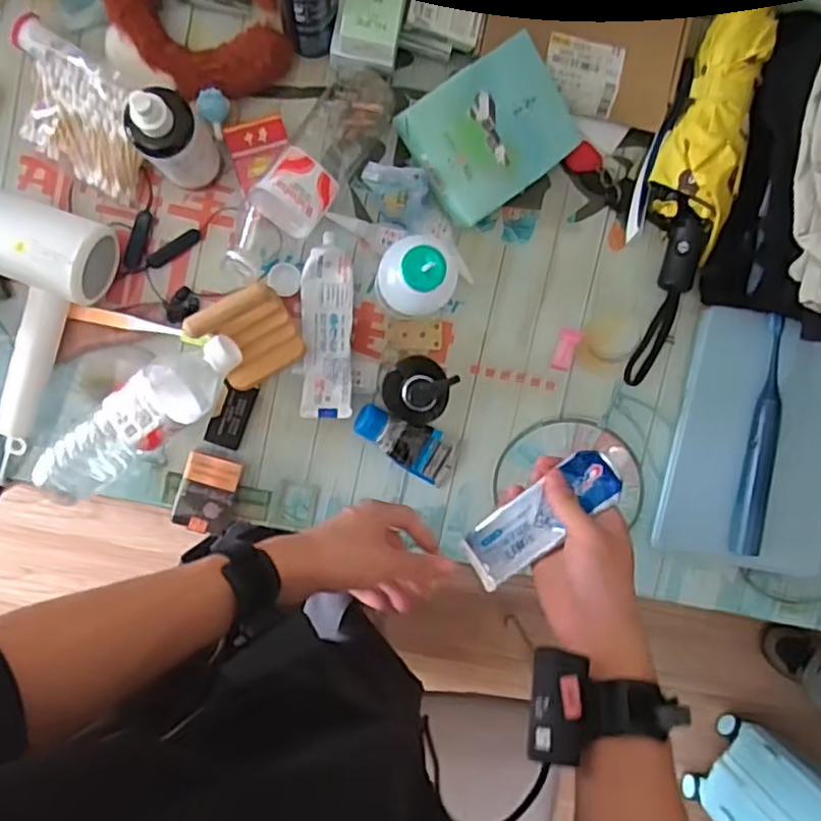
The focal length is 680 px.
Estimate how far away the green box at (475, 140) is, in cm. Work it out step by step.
Edges: (423, 169), (556, 83)
Actual span ≈ 14.8 cm
Span in the image = √((556 − 423)² + (169 − 83)²) = 158 px
Distance from the camera = focal length × actual span ÷ span in the image = 680 × 14.8 ÷ 158 = 63.7 cm
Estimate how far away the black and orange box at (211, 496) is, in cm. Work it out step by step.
Edges: (218, 455), (195, 532)
Actual span ≈ 8.1 cm
Span in the image = √((218 − 195)² + (532 − 455)²) = 80 px
Distance from the camera = focal length × actual span ÷ span in the image = 680 × 8.1 ÷ 80 = 68.8 cm
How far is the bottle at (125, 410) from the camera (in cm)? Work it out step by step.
Edges: (36, 488), (234, 343)
Actual span ≈ 22.7 cm
Span in the image = √((234 − 36)² + (488 − 343)²) = 245 px
Distance from the camera = focal length × actual span ÷ span in the image = 680 × 22.7 ÷ 245 = 63.0 cm
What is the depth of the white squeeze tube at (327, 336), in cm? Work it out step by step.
Edges: (328, 231), (325, 419)
Actual span ≈ 18.9 cm
Span in the image = √((328 − 325)² + (419 − 231)²) = 188 px
Distance from the camera = focal length × actual span ÷ span in the image = 680 × 18.9 ÷ 188 = 68.4 cm
